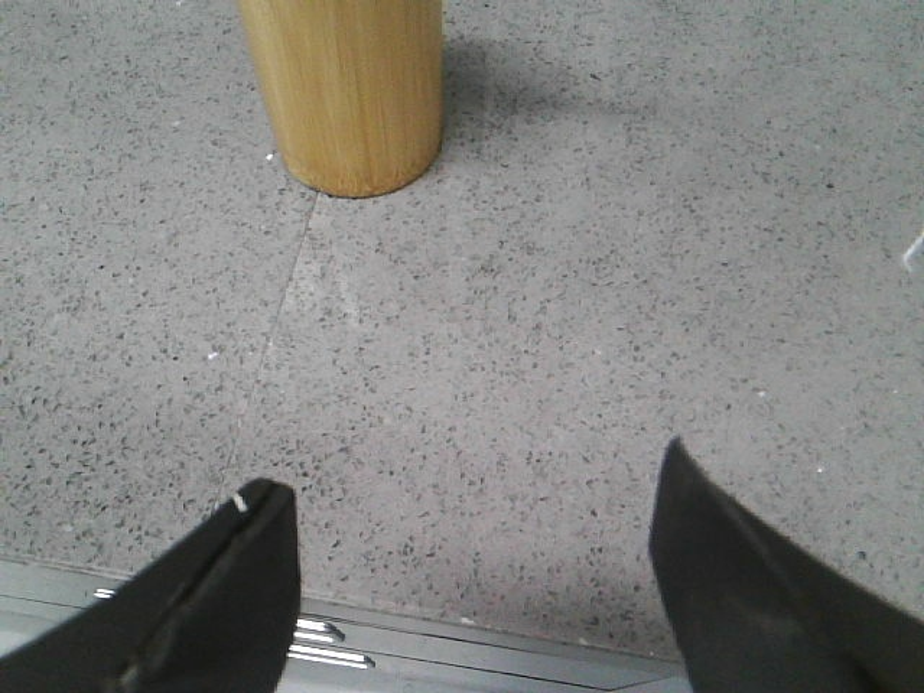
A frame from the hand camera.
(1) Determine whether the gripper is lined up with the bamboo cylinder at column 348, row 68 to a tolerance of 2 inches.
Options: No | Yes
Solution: No
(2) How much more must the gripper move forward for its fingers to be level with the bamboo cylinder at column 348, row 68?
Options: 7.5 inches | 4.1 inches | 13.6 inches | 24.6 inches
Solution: 7.5 inches
